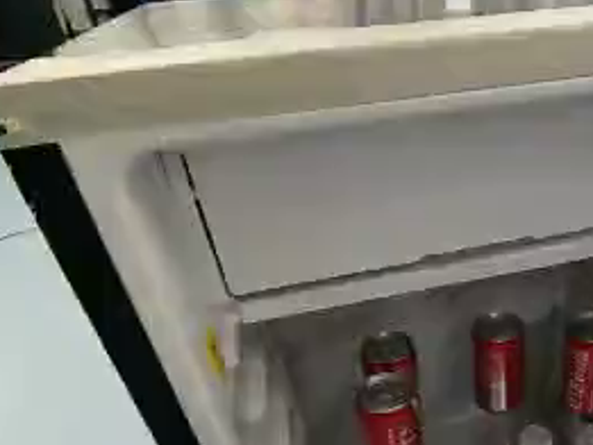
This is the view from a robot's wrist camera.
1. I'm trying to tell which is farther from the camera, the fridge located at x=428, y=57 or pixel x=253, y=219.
pixel x=253, y=219
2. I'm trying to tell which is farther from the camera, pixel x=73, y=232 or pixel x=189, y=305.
pixel x=189, y=305
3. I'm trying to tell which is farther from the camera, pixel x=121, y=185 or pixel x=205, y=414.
pixel x=205, y=414
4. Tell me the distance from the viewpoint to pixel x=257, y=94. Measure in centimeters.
roughly 23.9 centimeters
